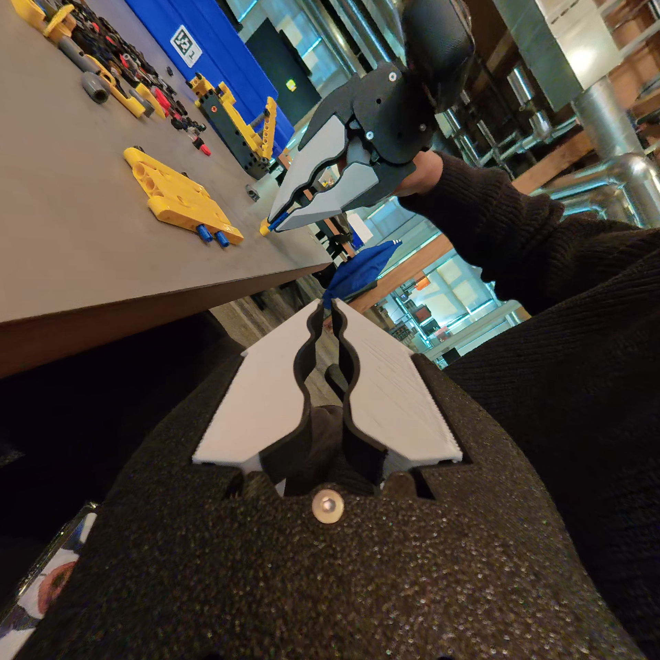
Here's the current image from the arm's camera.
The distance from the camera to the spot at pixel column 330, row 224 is 6 ft.
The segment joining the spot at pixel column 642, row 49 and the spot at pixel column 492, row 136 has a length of 5 ft.
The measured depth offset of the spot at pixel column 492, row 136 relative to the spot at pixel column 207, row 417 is 12 ft.
